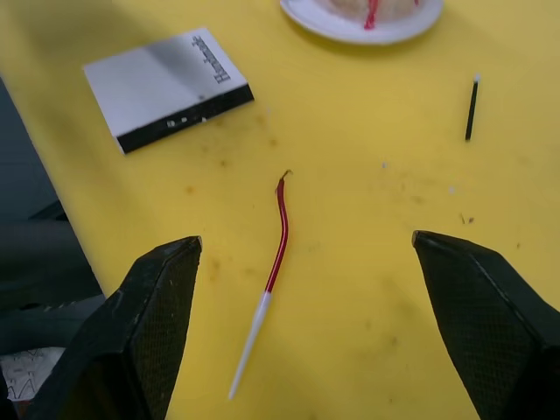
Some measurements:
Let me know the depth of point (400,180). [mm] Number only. 189
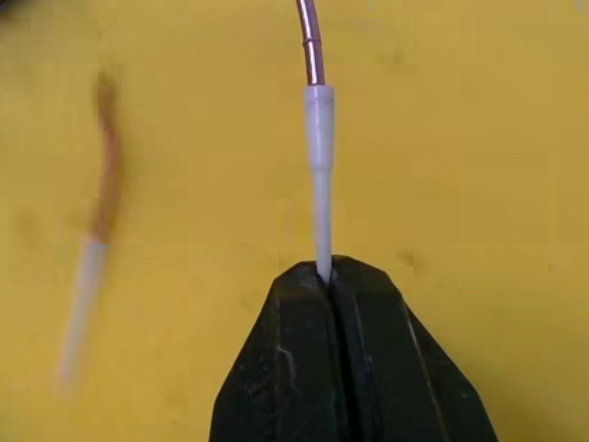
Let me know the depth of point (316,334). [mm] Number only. 72
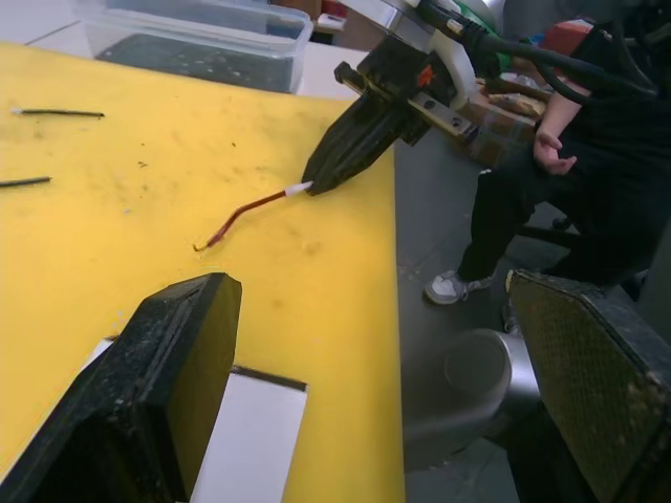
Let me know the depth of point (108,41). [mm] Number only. 358
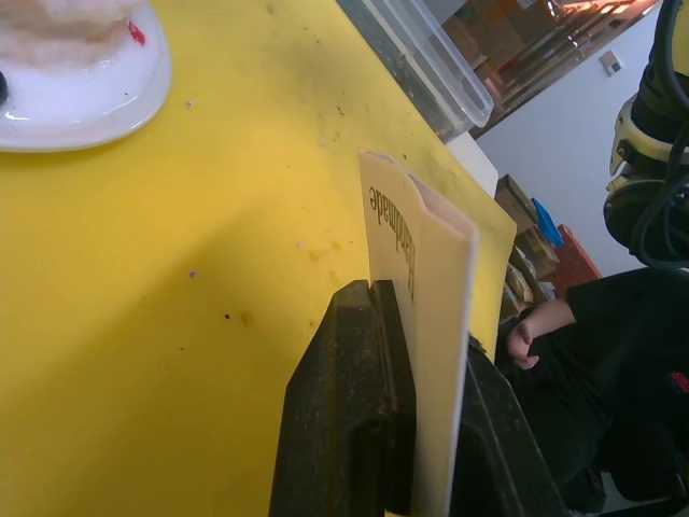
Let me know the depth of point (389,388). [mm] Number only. 61
